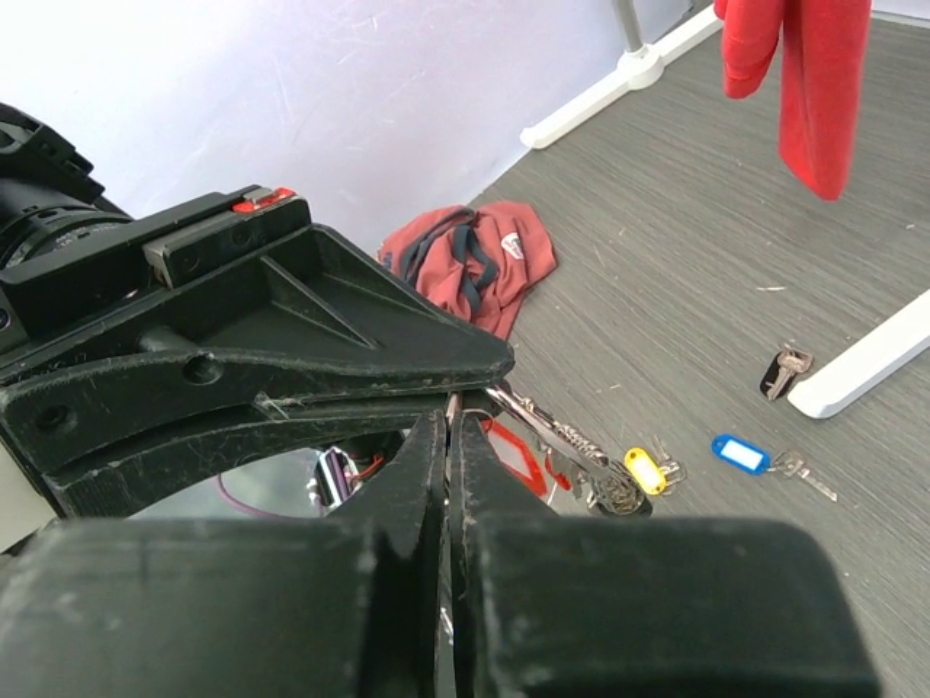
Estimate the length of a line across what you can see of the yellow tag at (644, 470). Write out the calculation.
Real size: about 4.7 cm
Edge pixels: (629, 450), (660, 492)
Apparent size = sqrt((660 - 629)^2 + (492 - 450)^2) = 52 px
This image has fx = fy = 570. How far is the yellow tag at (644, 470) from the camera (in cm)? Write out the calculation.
Depth = focal length * real size / apparent size = 570 * 4.7 / 52 = 51.5 cm
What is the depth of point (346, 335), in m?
0.16
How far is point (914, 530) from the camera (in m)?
0.40
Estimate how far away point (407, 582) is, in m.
0.05
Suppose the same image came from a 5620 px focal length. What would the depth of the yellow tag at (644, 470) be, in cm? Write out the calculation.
Depth = focal length * real size / apparent size = 5620 * 4.7 / 52 = 508.0 cm
